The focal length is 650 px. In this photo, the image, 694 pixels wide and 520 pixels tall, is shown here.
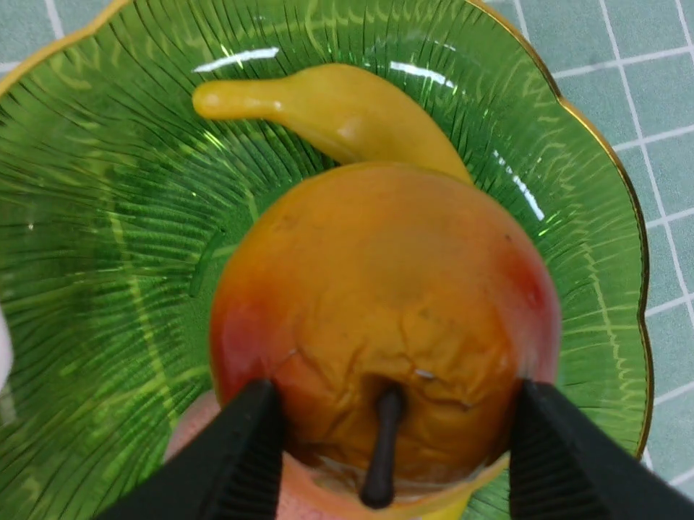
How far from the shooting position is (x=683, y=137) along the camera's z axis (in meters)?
0.317

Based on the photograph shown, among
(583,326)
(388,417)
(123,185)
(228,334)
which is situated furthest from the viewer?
(583,326)

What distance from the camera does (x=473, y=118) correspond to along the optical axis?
265 millimetres

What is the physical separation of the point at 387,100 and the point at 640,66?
0.512 feet

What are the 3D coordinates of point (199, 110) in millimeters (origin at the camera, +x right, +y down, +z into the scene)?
(-50, -51, 226)

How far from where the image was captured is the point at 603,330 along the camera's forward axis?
0.844 ft

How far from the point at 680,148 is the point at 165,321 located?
0.834ft

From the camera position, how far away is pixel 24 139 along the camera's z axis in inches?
7.91

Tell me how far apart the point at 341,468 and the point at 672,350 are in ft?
0.814

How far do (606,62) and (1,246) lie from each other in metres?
0.264

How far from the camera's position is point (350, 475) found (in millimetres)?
106

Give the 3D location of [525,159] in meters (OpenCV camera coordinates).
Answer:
(0.073, -0.041, 0.265)

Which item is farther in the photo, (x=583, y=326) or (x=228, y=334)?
(x=583, y=326)

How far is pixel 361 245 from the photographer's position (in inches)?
4.37

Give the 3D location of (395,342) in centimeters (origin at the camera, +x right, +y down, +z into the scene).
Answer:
(0.7, 1.3, 10.0)

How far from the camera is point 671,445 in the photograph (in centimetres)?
29.5

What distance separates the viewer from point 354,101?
0.229 m

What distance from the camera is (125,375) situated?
8.90 inches

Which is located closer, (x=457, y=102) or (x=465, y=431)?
(x=465, y=431)

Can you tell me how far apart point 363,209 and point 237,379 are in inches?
1.48

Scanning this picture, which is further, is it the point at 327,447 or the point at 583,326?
the point at 583,326

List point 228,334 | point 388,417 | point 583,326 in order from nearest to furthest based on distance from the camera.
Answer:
point 388,417, point 228,334, point 583,326

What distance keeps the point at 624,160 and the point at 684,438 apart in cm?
13.3
